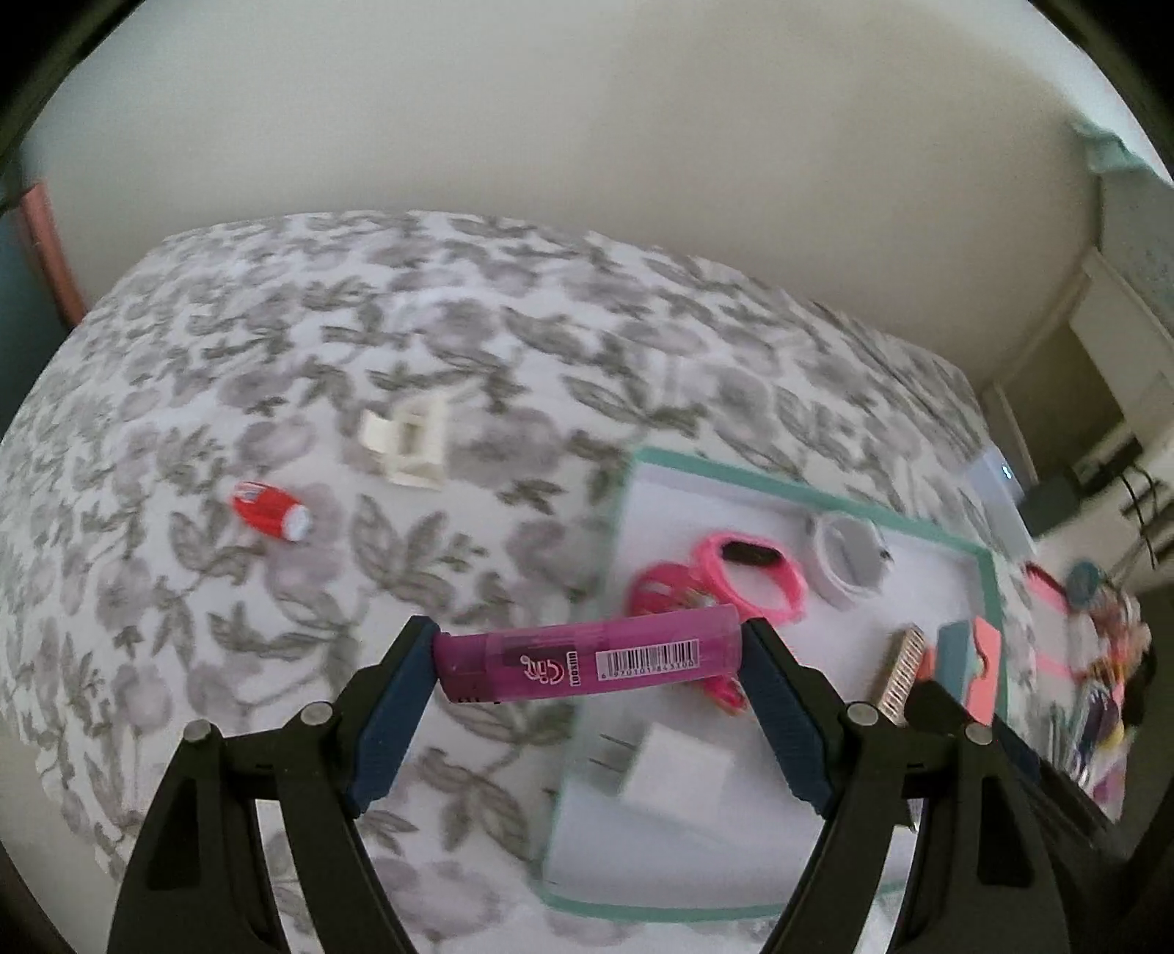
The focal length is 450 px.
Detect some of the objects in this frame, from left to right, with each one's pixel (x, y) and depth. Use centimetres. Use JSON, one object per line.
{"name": "red and white bottle", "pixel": [271, 511], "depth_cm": 20.9}
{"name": "white plastic bracket", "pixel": [410, 446], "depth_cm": 23.5}
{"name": "white tray", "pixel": [604, 857], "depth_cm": 16.2}
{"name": "white power adapter", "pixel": [672, 774], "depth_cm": 16.3}
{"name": "pink wristband", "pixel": [709, 557], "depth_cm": 22.2}

